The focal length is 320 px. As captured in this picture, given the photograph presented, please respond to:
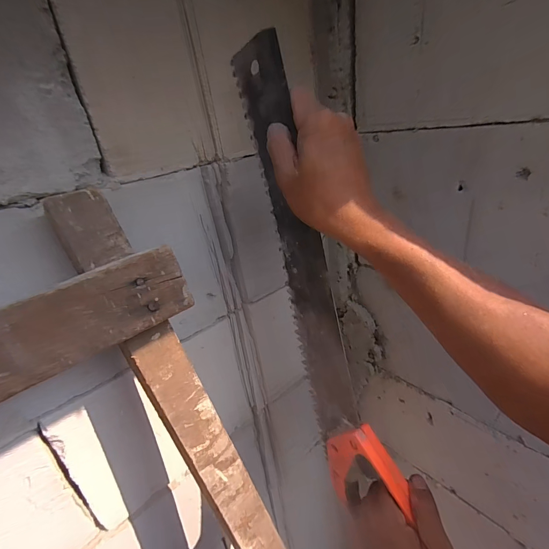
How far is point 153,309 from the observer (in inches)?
9.62

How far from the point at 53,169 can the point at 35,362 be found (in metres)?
0.164

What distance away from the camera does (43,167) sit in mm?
268

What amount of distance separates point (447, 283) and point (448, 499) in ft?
1.813

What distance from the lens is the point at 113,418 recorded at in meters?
0.374

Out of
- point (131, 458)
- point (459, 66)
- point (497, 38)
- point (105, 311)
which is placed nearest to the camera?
point (105, 311)

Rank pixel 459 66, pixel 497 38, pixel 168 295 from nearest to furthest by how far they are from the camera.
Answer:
pixel 168 295
pixel 497 38
pixel 459 66

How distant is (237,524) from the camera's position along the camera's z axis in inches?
12.58

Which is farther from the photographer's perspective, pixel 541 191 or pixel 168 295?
pixel 541 191

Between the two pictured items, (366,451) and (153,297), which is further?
(366,451)

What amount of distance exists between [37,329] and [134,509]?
34.7cm

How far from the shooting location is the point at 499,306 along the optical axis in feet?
0.776

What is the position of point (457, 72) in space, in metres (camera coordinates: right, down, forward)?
(0.194, -0.216, 0.345)

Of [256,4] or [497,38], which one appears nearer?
[497,38]

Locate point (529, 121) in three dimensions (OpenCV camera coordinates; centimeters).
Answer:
(24.6, -14.7, 31.3)

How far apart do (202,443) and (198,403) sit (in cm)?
3.7

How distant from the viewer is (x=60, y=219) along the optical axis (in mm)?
241

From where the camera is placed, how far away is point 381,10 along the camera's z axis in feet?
1.219

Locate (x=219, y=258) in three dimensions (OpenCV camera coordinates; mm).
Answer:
(-70, -21, 413)

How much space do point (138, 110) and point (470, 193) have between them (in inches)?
14.48

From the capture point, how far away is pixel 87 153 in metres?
0.286

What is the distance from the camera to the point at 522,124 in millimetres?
316

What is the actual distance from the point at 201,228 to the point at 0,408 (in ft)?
0.841
